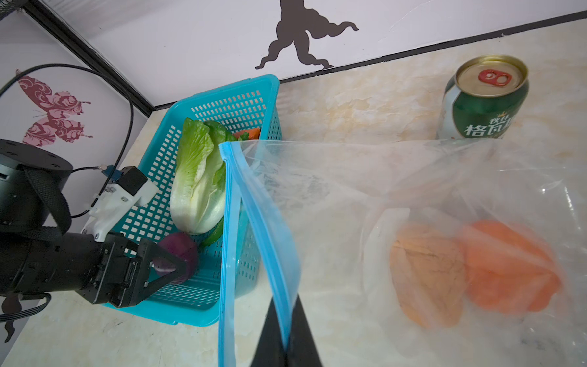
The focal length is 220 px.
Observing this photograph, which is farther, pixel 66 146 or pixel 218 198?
pixel 66 146

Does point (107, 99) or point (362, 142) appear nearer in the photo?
point (362, 142)

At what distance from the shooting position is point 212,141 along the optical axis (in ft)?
1.10

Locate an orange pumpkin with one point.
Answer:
(511, 266)

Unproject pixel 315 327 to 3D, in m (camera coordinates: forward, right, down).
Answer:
(0.270, 0.026, 0.159)

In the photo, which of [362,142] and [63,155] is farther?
[63,155]

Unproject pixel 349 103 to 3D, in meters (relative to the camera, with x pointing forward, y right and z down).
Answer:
(0.420, 0.105, -0.143)

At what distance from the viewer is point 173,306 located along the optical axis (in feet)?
0.81

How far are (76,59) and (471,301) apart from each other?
0.96m

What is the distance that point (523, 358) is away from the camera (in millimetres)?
208

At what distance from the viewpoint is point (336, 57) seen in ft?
1.62

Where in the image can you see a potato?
(426,273)

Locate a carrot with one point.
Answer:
(250, 133)

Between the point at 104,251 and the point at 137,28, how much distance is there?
0.54 meters

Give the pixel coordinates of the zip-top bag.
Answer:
(422, 180)

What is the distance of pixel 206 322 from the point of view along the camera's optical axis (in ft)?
0.74

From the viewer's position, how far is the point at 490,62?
22.2 centimetres

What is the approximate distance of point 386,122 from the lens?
372mm

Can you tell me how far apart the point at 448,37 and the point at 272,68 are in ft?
1.21

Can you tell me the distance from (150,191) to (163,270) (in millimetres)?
103

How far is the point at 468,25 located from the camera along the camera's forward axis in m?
0.40
